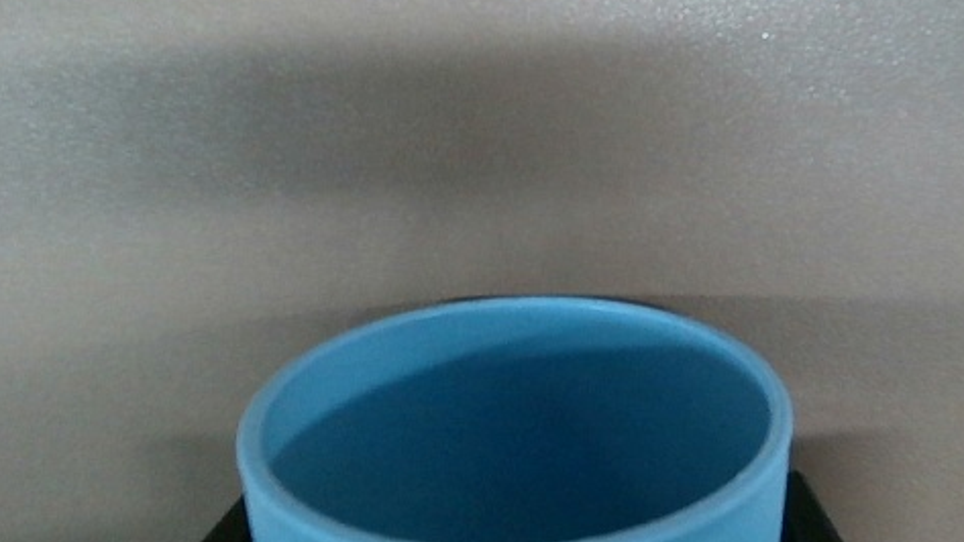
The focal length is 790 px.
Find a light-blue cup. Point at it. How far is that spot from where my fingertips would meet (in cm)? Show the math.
Where the fingertips would meet: at (531, 487), depth: about 16.4 cm
Light-blue cup: at (504, 492), depth: about 15.2 cm
Ahead = object depth - fingertip depth = 15.2 - 16.4 = -1.2 cm
Right of the fingertips: about -0.5 cm
Down from the fingertips: about -0.4 cm
Total distance = sqrt(ahead^2 + right^2 + down^2) = sqrt((-1.2)^2 + (-0.5)^2 + (-0.4)^2) = 1.4 cm
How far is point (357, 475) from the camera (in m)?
0.137
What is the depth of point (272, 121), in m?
0.142
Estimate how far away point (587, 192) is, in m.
0.143
